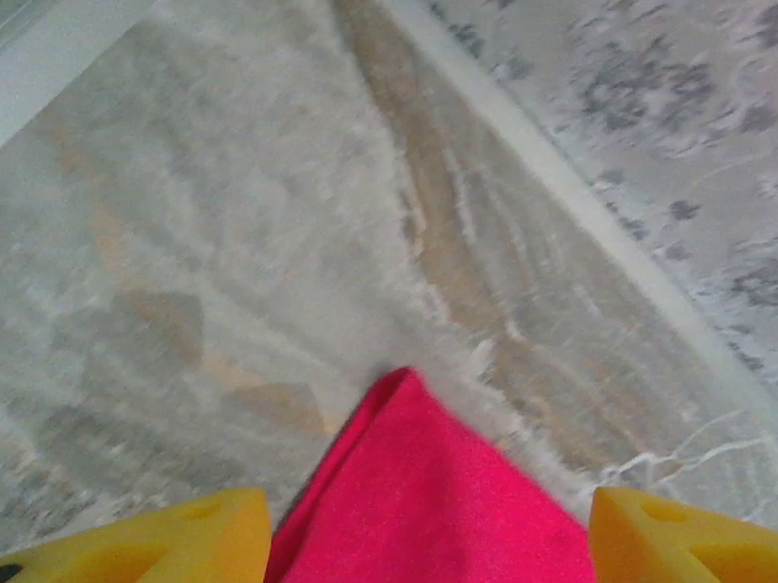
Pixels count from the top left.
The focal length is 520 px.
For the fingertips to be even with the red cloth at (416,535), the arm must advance 5.7 centimetres.
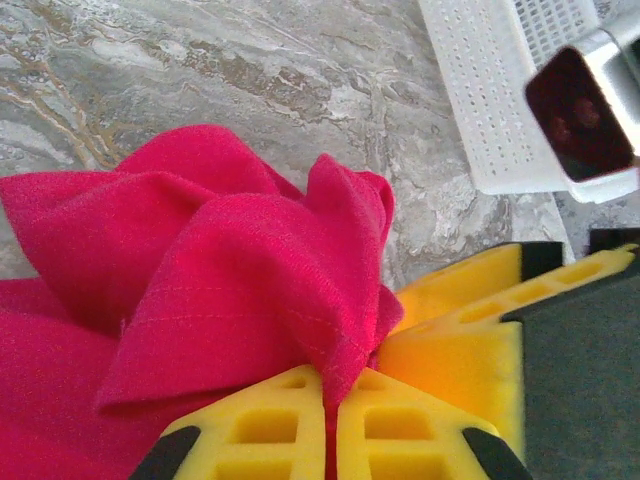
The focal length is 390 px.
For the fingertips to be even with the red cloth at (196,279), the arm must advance 0.9 centimetres.
